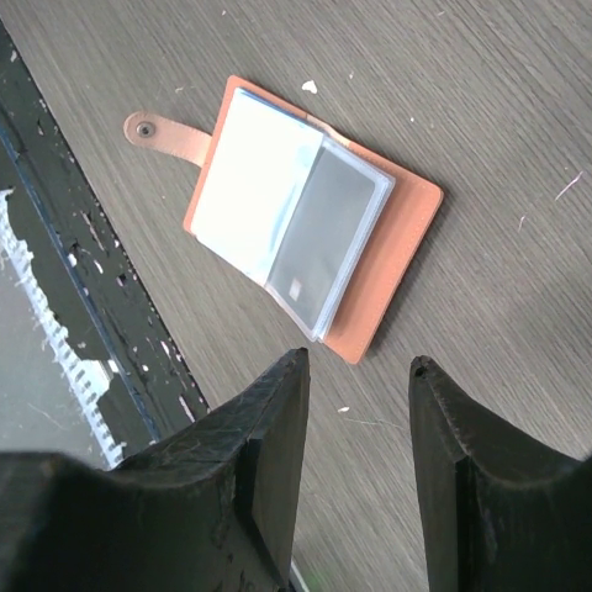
the black rail @ 86,310 distance (gripper tips):
0.35 m.
